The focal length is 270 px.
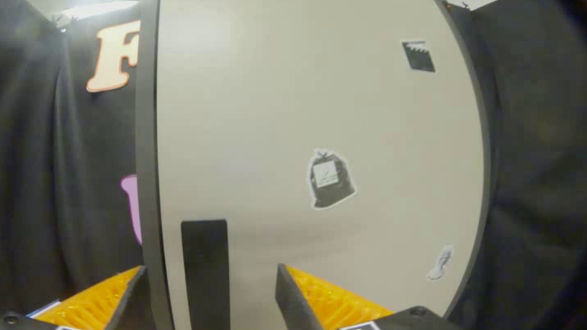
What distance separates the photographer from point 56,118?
0.63 meters

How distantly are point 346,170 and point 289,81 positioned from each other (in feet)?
0.30

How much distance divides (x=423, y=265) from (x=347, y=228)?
10.8cm

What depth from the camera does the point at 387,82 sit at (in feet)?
0.73

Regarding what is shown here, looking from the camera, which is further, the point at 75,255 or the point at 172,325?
the point at 75,255

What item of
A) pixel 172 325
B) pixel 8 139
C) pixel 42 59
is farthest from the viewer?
pixel 42 59

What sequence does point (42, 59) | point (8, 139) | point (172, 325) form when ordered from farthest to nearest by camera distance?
point (42, 59), point (8, 139), point (172, 325)

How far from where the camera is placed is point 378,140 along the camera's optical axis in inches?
8.59

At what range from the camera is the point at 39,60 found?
0.56 meters

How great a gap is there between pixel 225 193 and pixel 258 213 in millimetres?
30

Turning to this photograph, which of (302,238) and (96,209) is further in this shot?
(96,209)

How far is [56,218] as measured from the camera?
0.60m

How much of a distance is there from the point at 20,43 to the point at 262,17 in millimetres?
963

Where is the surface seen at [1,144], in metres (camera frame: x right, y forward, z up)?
(-0.851, 0.434, 0.074)

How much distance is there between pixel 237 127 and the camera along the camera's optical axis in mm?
193

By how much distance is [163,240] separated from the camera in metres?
0.18

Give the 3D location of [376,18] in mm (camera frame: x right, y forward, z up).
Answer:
(97, 226, 165)

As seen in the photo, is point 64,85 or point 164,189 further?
point 64,85

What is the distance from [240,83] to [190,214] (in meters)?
0.12

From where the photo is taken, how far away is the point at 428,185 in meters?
0.23

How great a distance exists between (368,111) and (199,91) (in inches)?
5.42

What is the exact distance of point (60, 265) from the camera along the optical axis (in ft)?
1.89

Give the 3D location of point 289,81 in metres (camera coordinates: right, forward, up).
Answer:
(0.000, 0.203, 0.075)
